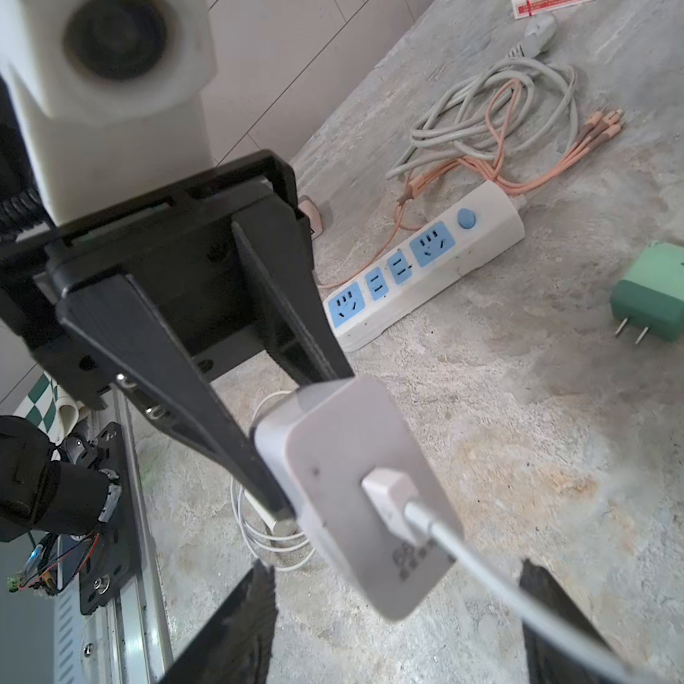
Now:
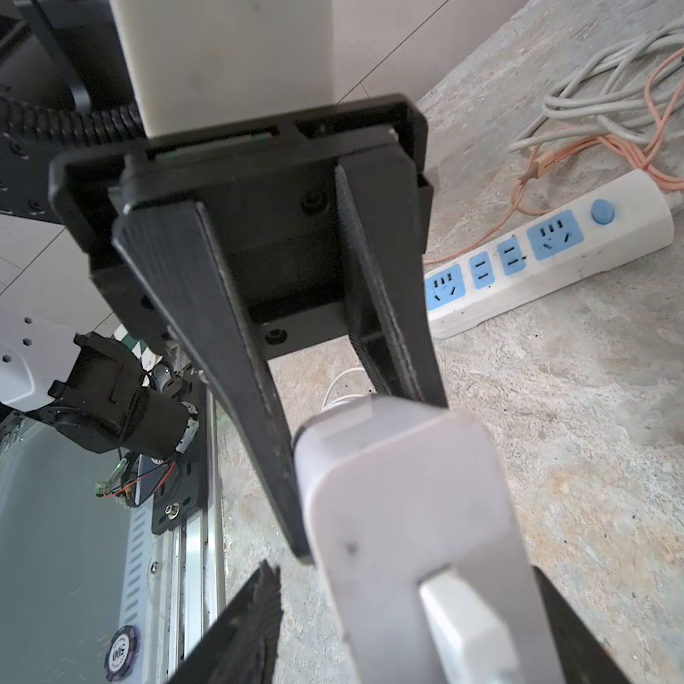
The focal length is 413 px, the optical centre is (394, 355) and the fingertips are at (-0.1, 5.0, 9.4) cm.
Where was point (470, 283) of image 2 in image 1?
[368, 297]
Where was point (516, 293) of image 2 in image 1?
[409, 298]
